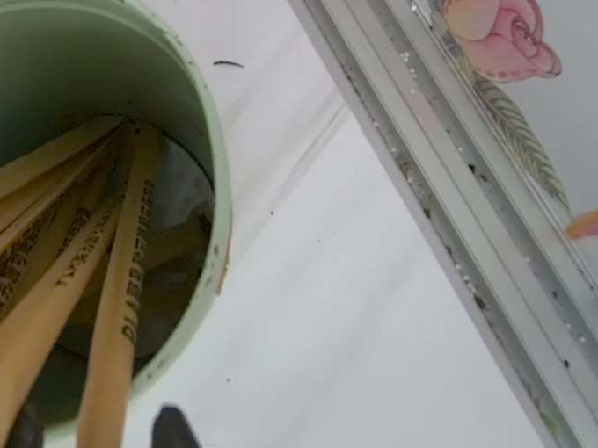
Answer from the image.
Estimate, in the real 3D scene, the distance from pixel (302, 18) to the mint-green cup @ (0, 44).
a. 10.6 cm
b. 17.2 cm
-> b.
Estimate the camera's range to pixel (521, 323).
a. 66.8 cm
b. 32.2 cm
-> b.
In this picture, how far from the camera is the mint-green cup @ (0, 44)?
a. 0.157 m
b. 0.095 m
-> a.
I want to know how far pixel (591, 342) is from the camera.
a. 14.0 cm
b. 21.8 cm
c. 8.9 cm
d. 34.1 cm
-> d.
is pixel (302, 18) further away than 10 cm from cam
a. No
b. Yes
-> b.
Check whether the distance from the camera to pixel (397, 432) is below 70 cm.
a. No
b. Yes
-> b.
